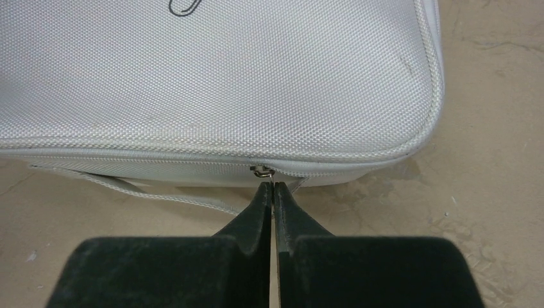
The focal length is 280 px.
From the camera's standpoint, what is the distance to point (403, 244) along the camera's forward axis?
0.113ft

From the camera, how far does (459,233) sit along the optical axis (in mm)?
205

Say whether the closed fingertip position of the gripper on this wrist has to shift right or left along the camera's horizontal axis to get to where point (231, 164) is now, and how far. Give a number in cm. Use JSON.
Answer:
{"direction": "left", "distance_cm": 2.0}

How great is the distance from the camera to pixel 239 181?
0.527 feet

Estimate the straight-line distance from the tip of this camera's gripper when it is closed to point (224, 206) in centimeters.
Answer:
7.1

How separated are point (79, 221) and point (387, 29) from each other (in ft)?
0.79

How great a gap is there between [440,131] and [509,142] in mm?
56

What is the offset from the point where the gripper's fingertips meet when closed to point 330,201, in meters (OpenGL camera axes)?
(0.042, -0.017, -0.062)

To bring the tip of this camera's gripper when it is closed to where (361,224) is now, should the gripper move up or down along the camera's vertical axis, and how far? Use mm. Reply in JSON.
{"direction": "down", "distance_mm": 33}

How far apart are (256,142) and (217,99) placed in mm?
28

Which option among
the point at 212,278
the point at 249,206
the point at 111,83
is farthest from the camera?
the point at 111,83

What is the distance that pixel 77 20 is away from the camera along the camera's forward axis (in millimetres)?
144

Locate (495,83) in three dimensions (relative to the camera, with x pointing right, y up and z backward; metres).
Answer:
(0.190, 0.065, -0.239)

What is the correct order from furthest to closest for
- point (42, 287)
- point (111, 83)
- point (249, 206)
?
point (42, 287) > point (111, 83) > point (249, 206)

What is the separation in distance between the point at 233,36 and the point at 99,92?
7.0cm

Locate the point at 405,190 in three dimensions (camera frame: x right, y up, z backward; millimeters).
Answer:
(99, -25, -213)

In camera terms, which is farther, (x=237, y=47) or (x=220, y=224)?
(x=220, y=224)

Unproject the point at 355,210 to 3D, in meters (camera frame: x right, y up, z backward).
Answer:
(0.059, -0.039, -0.210)

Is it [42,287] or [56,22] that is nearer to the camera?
[56,22]

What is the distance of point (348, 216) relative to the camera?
20.8cm

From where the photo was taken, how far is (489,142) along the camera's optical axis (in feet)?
0.74

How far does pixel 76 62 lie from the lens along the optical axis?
0.450 ft

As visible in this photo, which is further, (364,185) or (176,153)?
(364,185)

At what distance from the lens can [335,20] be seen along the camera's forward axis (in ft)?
0.45

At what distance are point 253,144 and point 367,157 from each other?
5.0cm

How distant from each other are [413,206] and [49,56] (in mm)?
246

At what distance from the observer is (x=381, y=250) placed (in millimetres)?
34
